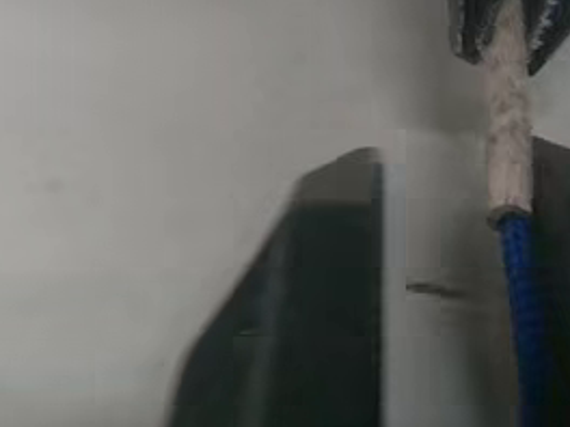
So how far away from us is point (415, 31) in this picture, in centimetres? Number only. 12.2
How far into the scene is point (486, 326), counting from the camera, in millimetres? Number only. 98
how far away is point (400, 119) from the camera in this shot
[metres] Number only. 0.115
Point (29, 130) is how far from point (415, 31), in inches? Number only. 2.2
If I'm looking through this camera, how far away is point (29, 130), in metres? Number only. 0.117
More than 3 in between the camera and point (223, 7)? Yes.
